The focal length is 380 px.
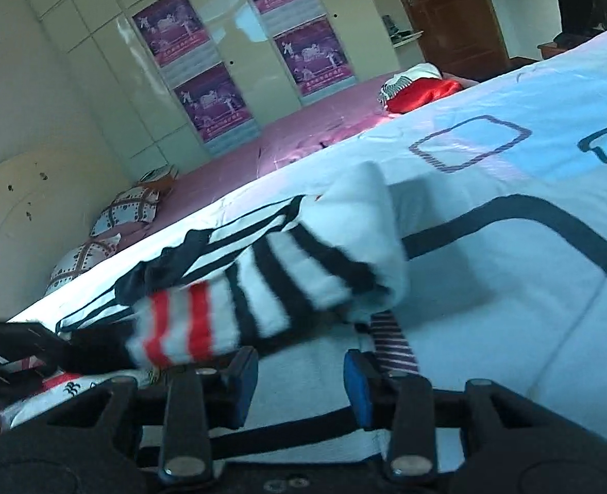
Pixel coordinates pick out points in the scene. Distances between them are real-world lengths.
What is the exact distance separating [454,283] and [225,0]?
2553 millimetres

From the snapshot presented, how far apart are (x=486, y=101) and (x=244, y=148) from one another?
1702 mm

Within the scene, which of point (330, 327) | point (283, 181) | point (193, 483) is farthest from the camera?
point (283, 181)

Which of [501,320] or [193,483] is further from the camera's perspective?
[501,320]

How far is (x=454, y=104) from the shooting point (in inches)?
18.83

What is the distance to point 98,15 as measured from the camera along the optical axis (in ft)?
6.50

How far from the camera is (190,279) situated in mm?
384

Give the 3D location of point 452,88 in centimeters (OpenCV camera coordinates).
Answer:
(51.0, -54.6, 117.3)

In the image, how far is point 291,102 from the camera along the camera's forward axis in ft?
8.26

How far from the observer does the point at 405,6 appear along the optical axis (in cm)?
260.5

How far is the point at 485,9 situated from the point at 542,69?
310.1 cm

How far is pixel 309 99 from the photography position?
2.52 metres

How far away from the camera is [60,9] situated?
6.162ft

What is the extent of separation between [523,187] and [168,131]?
2.60m

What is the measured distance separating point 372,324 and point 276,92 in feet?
8.20

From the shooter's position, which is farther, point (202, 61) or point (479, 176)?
point (202, 61)

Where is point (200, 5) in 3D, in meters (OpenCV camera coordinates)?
(-0.659, -1.591, 2.094)

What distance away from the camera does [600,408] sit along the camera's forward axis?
0.406 ft

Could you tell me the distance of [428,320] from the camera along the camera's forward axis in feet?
0.73

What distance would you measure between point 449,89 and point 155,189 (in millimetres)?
1486

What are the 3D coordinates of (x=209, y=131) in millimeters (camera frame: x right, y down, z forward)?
(-647, -811, 2545)

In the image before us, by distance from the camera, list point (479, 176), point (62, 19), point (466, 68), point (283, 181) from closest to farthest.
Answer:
point (479, 176) → point (283, 181) → point (62, 19) → point (466, 68)

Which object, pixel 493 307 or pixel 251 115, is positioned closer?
pixel 493 307
